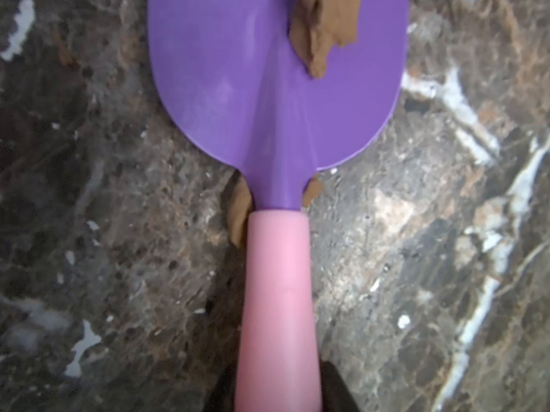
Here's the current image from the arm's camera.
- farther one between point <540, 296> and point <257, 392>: Point <540, 296>.
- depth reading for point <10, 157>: 8.5 cm.
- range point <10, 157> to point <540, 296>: 18.1 cm.
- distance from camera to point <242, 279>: 9.3 cm.
